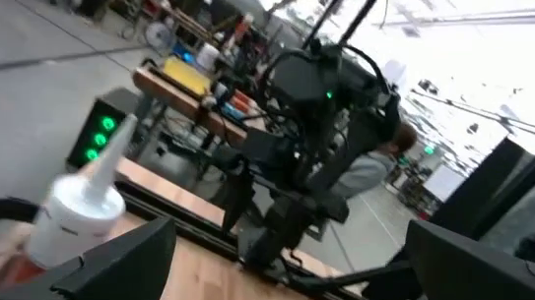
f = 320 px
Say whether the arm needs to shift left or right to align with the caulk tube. The answer is left.
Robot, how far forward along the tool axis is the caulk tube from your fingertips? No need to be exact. Around 10 centimetres to go.
